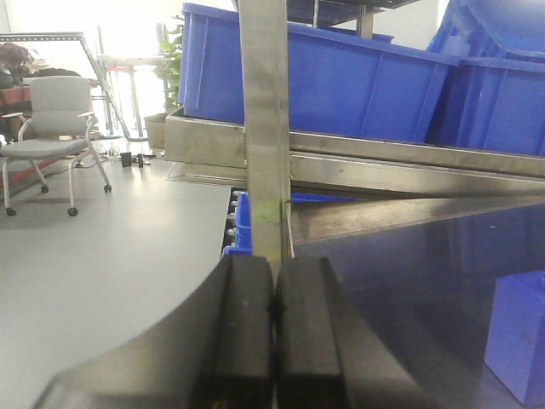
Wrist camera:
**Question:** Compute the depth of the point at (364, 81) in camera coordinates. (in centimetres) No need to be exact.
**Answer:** It's roughly 70 cm from the lens.

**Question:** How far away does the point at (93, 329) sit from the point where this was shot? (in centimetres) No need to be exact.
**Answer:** Estimated at 147 cm.

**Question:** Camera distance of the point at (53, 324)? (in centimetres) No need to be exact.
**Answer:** 150 cm.

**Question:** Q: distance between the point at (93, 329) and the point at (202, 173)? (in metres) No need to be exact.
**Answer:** Just about 1.07 m.

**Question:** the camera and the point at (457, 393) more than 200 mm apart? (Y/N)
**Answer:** Y.

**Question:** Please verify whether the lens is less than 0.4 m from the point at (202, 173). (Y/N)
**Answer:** N.

